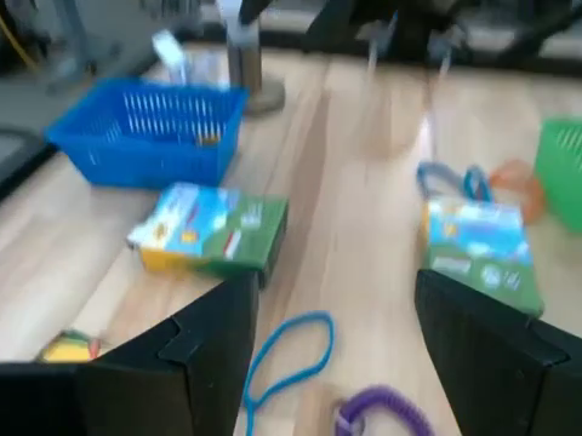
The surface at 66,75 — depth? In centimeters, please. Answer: approximately 242.8 cm
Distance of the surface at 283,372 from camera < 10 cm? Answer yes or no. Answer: no
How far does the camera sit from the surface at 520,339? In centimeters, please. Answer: approximately 6.4 cm
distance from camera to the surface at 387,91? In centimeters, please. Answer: approximately 52.8 cm
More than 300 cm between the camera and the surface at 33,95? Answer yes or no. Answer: no
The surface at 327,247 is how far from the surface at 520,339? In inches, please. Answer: approximately 10.1 in
